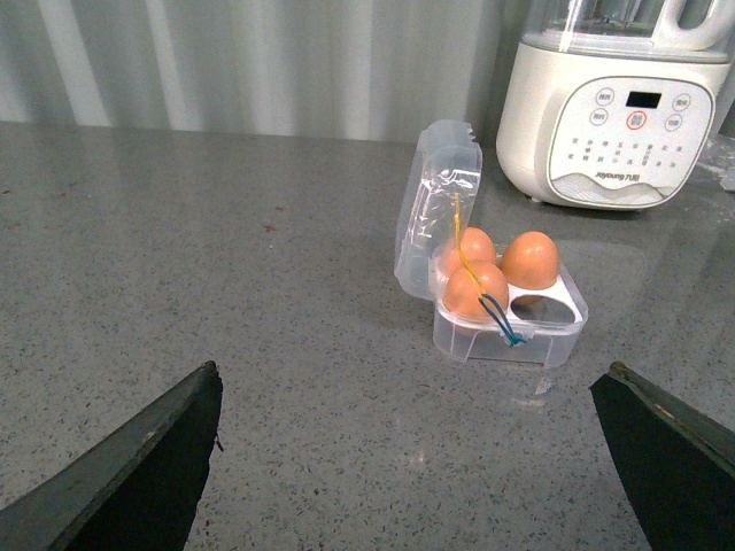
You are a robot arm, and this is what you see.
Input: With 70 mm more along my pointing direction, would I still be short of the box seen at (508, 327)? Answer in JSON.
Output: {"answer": true}
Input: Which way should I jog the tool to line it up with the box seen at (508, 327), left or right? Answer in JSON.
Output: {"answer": "right"}
